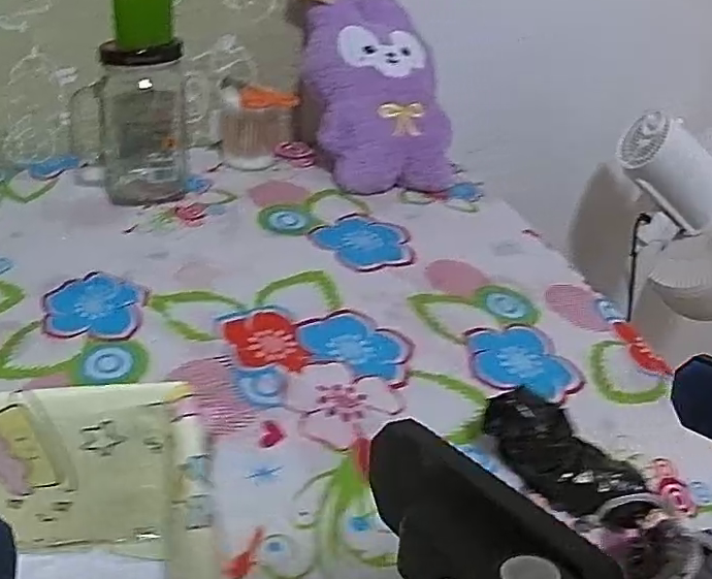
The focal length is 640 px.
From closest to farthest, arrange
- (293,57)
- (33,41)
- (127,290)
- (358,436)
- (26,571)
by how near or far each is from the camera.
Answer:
1. (26,571)
2. (358,436)
3. (127,290)
4. (33,41)
5. (293,57)

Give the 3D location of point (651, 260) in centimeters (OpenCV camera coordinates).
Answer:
(40.5, -4.6, 79.9)

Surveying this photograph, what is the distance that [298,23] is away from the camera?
0.635 meters

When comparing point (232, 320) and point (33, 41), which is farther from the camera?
point (33, 41)

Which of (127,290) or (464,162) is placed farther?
(464,162)

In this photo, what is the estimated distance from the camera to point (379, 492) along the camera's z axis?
103 millimetres

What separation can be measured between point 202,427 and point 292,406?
152mm

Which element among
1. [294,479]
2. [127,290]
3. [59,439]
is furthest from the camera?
[127,290]

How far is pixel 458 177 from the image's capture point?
662mm

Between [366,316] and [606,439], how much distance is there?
0.176 metres

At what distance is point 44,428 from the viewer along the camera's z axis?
7.63 inches

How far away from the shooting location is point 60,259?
17.42 inches

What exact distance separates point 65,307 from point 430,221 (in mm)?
318

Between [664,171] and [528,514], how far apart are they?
748mm

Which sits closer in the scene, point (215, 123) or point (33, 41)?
point (33, 41)

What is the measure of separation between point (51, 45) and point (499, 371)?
512mm

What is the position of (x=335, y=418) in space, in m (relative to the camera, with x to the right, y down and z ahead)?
(-0.010, 0.070, 0.340)

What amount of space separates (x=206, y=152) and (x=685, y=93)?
738mm

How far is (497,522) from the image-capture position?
0.078 meters

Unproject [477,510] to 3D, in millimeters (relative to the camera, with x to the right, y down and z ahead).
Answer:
(17, 29, 82)

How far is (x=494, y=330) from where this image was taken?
0.431 meters

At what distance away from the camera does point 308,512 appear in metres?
0.285

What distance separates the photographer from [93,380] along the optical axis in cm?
33.9
